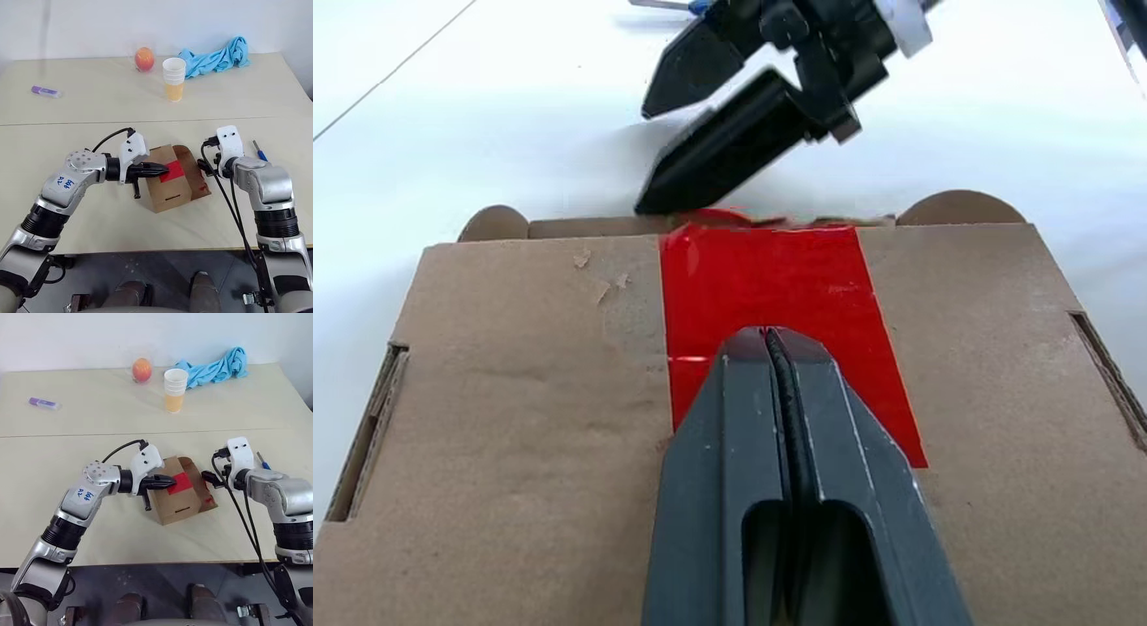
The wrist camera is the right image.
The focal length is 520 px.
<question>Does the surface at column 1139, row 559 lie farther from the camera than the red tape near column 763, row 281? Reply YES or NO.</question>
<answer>NO.</answer>
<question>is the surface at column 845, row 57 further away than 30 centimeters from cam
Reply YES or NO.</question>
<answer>NO.</answer>
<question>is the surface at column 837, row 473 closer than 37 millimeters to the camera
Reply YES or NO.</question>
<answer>NO.</answer>
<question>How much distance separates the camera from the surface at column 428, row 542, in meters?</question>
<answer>0.086 meters.</answer>
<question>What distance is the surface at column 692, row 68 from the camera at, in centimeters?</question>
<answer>21.1 centimeters.</answer>
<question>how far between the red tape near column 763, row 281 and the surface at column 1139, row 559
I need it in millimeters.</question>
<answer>87 millimeters.</answer>
